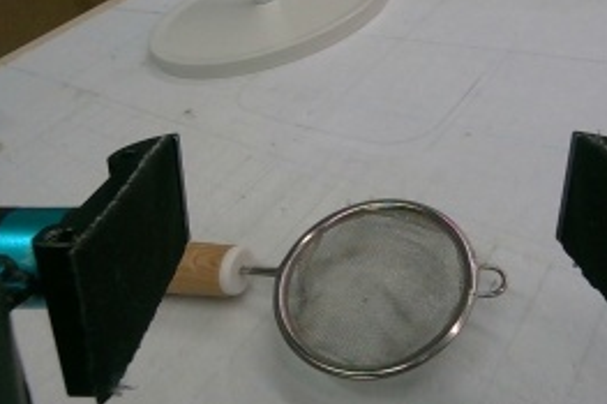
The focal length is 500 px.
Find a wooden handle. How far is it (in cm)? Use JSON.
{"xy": [211, 275], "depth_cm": 18.5}
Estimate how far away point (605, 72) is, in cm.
24.7
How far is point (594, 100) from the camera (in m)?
0.23
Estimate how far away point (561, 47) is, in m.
0.27
